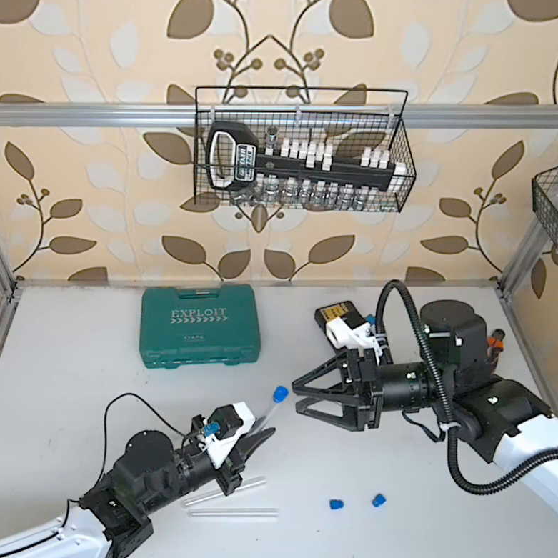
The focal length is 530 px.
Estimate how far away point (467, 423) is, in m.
0.550
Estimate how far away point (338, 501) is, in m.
0.897
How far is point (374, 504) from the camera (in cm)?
89.5
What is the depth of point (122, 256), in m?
1.201
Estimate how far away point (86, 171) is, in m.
1.039
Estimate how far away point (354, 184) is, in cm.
87.4
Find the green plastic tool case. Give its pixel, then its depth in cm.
(182, 324), 108.9 cm
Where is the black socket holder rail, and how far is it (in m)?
(233, 161), 0.864 m
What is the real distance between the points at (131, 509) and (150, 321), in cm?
51.6
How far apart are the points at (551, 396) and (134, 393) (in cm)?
90.0
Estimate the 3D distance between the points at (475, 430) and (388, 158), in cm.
46.8
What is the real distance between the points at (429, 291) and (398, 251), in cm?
12.1
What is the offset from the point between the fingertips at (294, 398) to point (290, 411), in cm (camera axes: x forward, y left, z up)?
2.6, 0.2, -2.1
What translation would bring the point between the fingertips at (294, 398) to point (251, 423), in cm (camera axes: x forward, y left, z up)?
-2.3, 5.6, -2.8
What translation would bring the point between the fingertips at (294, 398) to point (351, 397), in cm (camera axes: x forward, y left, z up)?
-6.6, -5.5, 0.9
